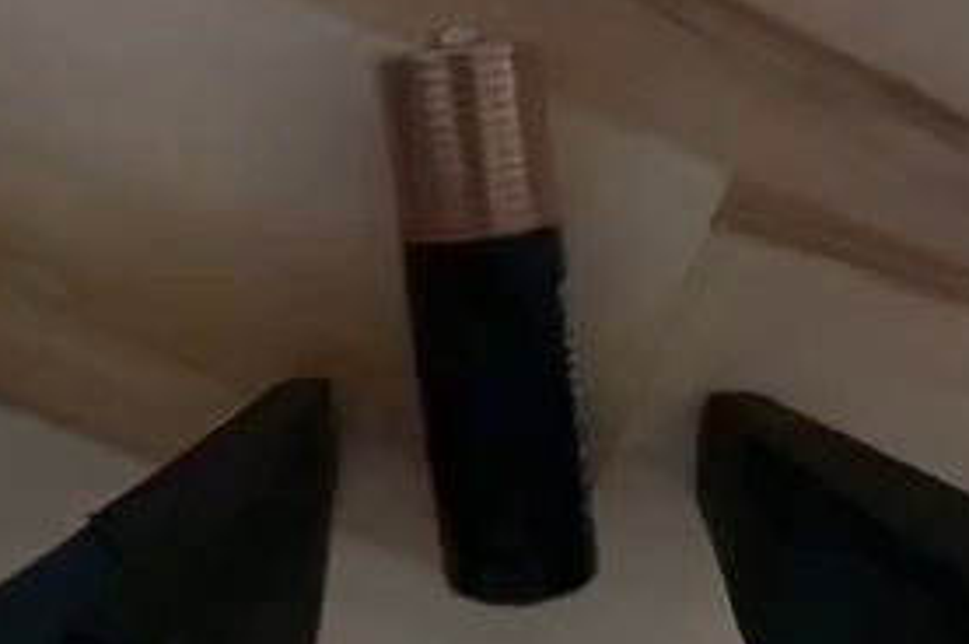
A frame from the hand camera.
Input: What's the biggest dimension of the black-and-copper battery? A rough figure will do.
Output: about 52 mm
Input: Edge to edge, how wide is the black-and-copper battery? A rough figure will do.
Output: about 13 mm
